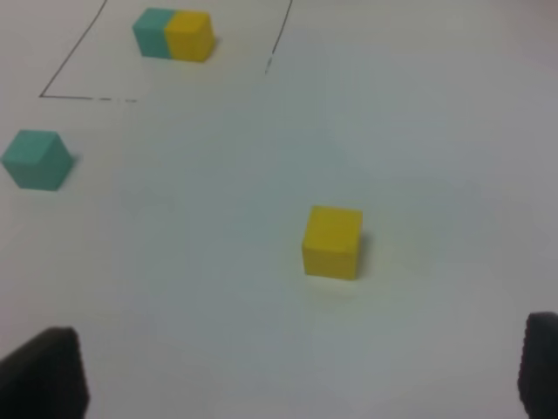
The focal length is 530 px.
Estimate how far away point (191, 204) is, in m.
0.470
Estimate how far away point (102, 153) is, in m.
0.522
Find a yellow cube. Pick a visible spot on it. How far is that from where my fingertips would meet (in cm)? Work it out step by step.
Where the fingertips would meet: at (291, 342), depth ≈ 12.0 cm
Yellow cube: at (331, 242), depth ≈ 38.6 cm
Forward = object depth - fingertip depth = 38.6 - 12.0 = 26.6 cm
Right of the fingertips ≈ 3.5 cm
Down from the fingertips ≈ -0.6 cm
Distance = sqrt(forward^2 + right^2 + down^2) = sqrt(26.6^2 + 3.5^2 + (-0.6)^2) = 26.8 cm
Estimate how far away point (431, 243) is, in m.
0.421
